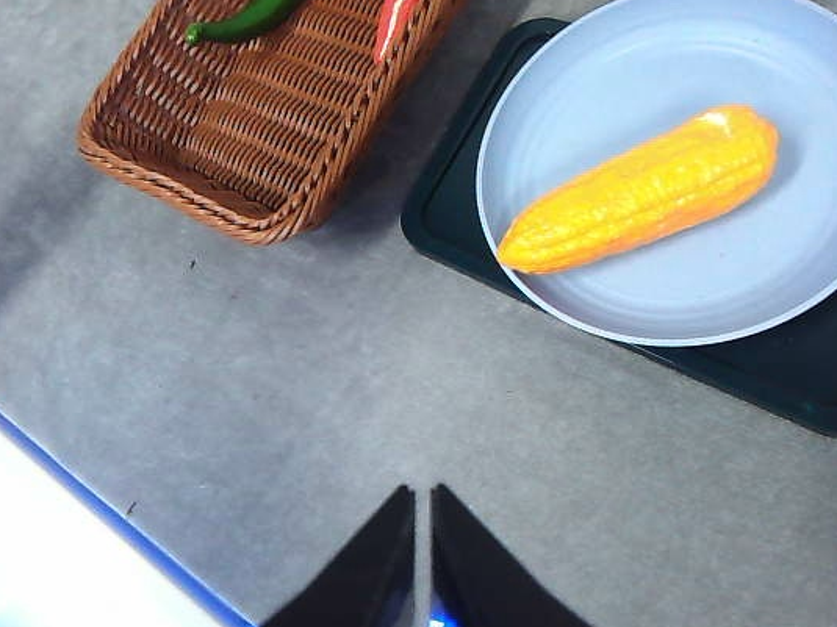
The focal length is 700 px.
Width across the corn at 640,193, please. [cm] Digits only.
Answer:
4.5
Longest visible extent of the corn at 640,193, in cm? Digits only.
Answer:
13.5
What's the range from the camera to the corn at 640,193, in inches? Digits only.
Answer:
12.8
